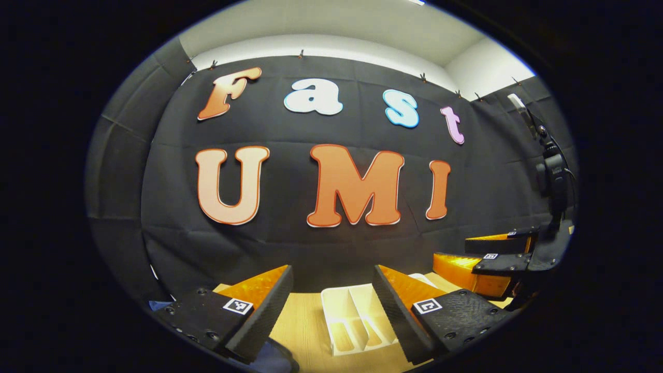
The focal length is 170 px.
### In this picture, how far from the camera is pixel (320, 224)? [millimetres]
approx. 560 mm

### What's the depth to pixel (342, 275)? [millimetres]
approx. 598 mm

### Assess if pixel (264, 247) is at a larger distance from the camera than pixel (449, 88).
no

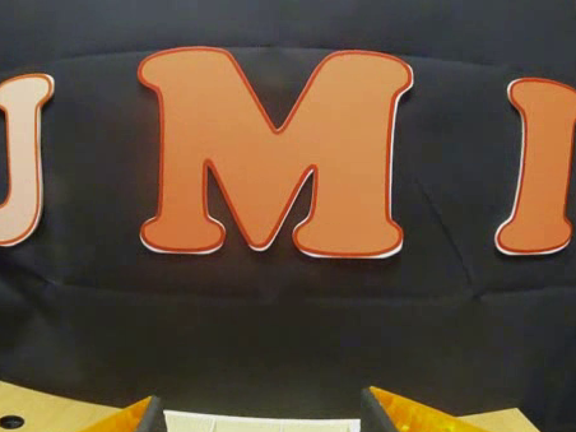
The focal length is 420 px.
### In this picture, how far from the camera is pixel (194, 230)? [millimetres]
approx. 462 mm

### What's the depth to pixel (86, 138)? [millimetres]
approx. 462 mm

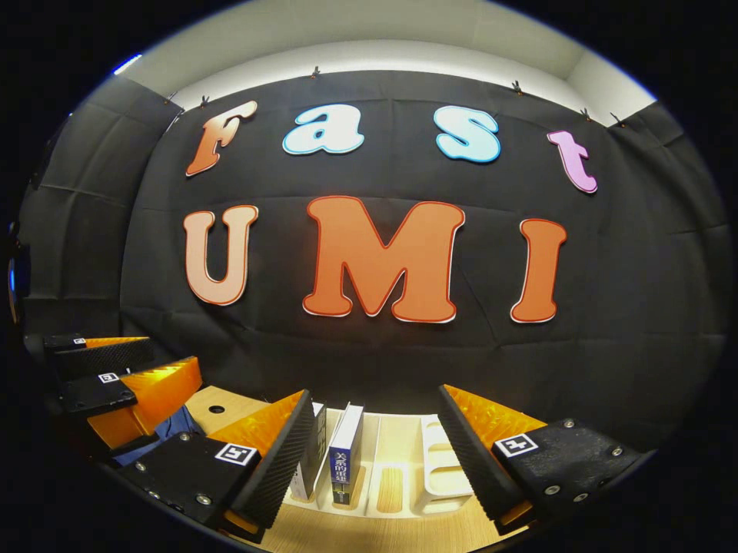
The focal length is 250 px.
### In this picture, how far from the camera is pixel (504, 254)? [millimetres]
approx. 536 mm

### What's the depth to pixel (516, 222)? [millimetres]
approx. 534 mm

